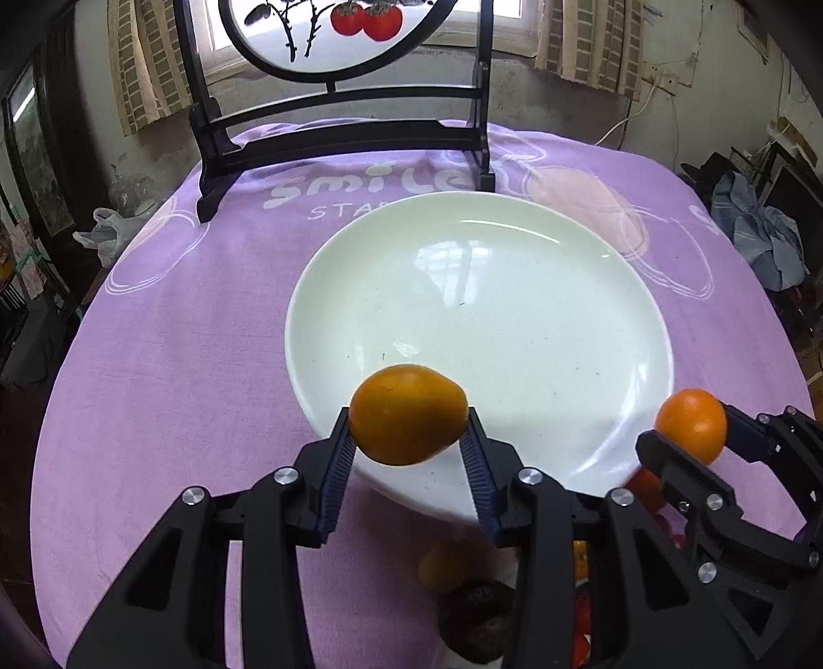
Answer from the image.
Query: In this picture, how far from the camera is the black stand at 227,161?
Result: 32.6 cm
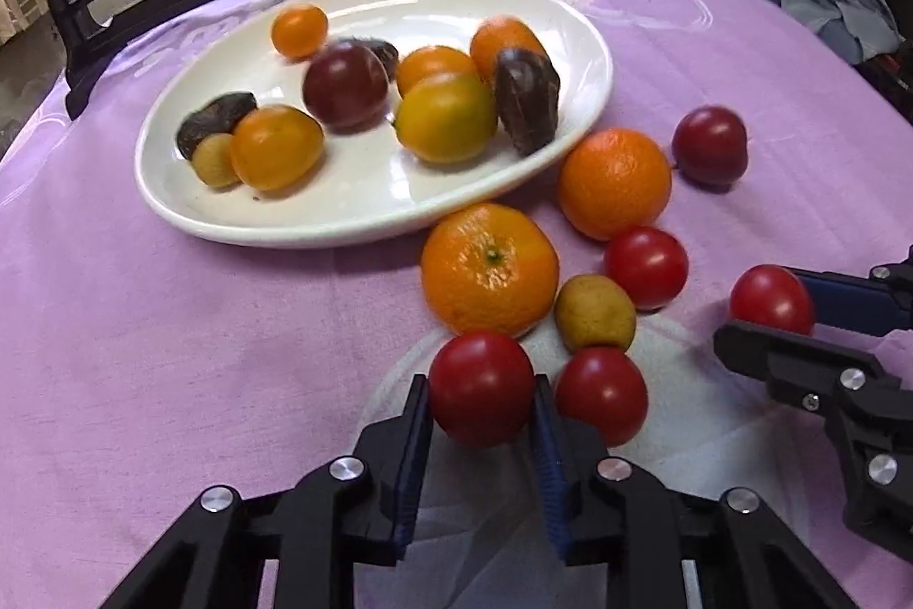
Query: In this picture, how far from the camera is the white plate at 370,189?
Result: 17.4 cm
